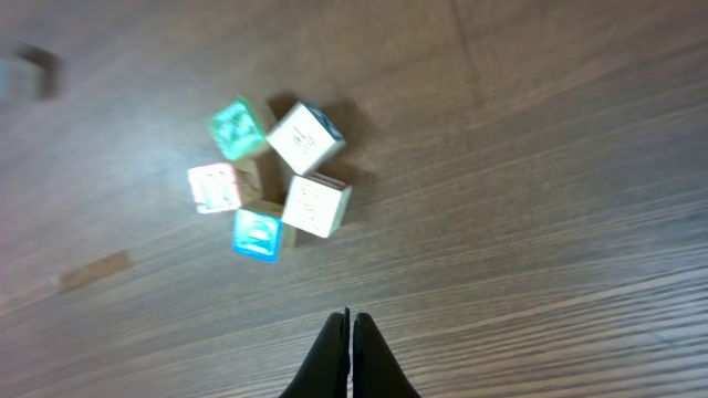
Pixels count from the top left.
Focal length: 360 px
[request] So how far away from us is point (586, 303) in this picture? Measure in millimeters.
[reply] About 217 millimeters
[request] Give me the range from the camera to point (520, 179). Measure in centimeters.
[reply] About 21.3 centimeters
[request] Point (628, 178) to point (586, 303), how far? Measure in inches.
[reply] About 3.1 inches
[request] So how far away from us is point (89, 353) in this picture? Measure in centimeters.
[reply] About 31.9 centimeters
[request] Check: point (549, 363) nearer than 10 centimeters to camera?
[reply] No
